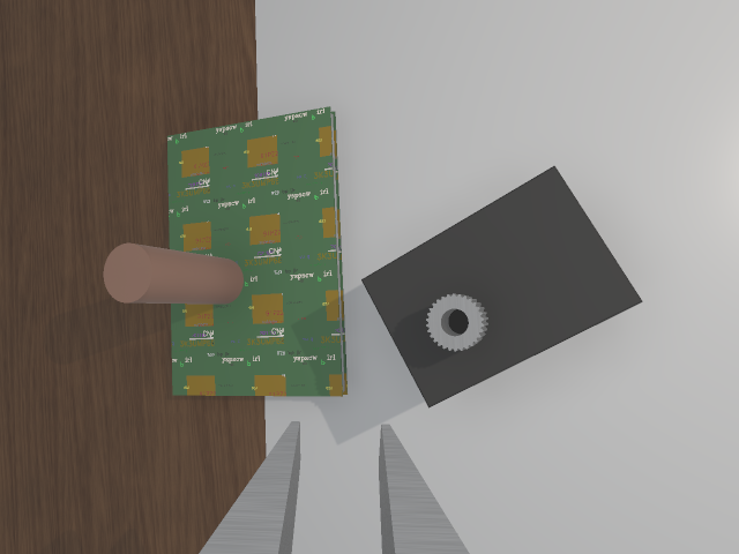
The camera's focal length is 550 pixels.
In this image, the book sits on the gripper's left.
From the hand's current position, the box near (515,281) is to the right.
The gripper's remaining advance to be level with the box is 3.9 inches.
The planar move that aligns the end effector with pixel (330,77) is 0.4 inches left and 2.9 inches up.
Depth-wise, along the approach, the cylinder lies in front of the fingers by 5.4 inches.
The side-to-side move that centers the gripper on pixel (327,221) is 0.5 inches left.
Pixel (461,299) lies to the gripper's right.
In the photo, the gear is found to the right of the gripper.
